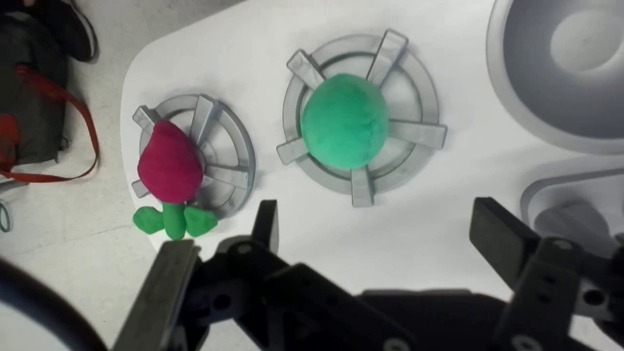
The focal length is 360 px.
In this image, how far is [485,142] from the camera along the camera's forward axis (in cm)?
29.6

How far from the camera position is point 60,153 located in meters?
1.079

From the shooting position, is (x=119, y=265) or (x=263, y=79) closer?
(x=263, y=79)

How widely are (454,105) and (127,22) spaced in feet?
2.986

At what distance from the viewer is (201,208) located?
36.2cm

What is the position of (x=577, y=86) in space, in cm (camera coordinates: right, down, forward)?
(20.5, -7.1, 27.8)

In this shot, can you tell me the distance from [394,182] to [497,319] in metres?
0.240

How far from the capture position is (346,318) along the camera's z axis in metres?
0.077

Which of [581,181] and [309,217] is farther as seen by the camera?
[309,217]

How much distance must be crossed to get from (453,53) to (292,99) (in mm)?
142

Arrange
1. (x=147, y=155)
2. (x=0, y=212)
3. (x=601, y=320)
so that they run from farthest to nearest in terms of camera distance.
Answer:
(x=0, y=212)
(x=147, y=155)
(x=601, y=320)

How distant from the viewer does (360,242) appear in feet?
1.153

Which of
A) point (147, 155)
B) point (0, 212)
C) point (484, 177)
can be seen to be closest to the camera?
point (484, 177)

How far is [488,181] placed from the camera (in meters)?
0.302

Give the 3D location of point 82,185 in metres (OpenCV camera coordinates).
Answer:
(-0.707, 0.027, 1.091)

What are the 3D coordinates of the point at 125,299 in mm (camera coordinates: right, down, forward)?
(-603, 390, 1145)

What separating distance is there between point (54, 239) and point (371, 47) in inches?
51.29

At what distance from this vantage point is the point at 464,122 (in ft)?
0.974

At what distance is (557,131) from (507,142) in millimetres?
35

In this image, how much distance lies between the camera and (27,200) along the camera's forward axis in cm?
117.4

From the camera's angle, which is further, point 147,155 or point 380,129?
point 147,155

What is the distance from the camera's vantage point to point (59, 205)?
3.735 ft

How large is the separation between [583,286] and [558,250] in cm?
1.4
